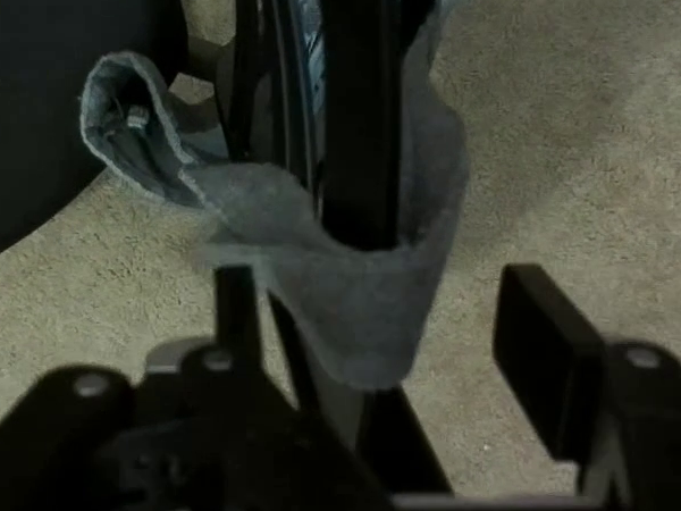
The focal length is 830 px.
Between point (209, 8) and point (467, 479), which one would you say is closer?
point (209, 8)

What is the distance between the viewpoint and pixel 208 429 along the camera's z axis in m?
0.110

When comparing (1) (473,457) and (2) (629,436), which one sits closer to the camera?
(2) (629,436)

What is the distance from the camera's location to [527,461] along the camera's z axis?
1.300 meters

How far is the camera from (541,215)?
3.714 feet

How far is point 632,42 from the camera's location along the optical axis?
1.030 m

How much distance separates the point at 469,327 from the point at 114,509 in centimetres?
111.5

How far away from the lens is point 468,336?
47.75 inches

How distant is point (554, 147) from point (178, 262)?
516 mm

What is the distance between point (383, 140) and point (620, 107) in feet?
3.221

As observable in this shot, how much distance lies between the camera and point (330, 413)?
0.603 feet

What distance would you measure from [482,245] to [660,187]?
8.92 inches

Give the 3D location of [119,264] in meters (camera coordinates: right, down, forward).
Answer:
(-0.312, 0.012, 1.146)

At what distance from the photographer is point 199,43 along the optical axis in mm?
637

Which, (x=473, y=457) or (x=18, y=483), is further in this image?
(x=473, y=457)

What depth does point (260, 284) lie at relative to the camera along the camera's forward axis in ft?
0.595

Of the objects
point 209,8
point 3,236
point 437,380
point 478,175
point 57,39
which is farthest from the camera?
point 437,380

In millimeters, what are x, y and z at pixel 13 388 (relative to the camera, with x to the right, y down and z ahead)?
(-508, 208, 1243)

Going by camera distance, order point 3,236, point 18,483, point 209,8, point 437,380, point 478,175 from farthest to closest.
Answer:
point 437,380
point 478,175
point 209,8
point 3,236
point 18,483

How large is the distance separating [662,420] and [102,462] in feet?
0.232

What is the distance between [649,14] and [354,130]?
958 millimetres

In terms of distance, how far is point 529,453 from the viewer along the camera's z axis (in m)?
1.294

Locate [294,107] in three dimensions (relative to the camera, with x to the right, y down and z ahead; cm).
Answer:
(-1.3, -4.0, 22.3)
